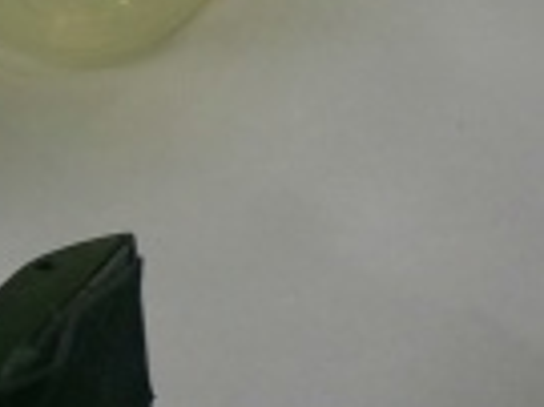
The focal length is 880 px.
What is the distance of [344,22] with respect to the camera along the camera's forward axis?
0.186 meters

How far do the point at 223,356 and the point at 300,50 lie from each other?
6.8 cm

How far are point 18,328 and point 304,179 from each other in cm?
9.5

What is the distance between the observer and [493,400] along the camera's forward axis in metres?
0.136

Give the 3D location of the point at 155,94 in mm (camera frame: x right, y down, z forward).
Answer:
(-23, -23, 190)

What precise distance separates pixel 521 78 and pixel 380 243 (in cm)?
4.4

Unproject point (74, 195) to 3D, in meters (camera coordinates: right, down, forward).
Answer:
(-0.038, -0.001, 0.182)

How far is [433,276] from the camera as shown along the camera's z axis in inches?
5.92

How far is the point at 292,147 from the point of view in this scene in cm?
17.3

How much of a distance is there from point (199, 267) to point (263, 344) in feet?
0.068

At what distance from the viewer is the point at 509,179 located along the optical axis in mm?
156

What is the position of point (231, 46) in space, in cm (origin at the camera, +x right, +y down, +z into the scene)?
(-0.8, -3.3, 19.1)

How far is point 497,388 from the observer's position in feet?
0.450

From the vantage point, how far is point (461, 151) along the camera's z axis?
162mm

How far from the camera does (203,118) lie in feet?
0.601

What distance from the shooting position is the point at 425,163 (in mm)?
163

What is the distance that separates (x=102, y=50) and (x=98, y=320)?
12.5cm
